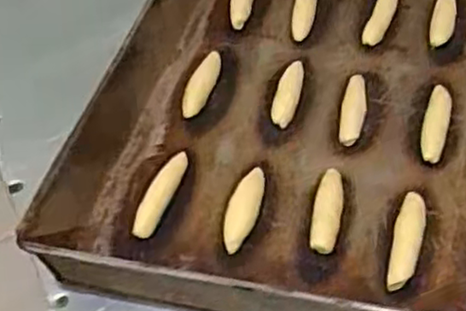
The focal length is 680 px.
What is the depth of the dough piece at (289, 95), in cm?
54.8
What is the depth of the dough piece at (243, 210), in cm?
48.7
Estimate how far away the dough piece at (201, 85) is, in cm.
56.2
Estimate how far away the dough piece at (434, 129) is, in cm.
51.8
